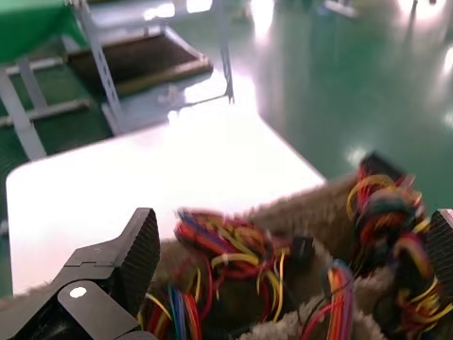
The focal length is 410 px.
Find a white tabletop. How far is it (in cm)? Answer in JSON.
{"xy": [147, 176], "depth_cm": 85.9}
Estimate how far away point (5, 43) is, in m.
1.189
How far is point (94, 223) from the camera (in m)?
0.765
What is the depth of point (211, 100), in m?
1.749
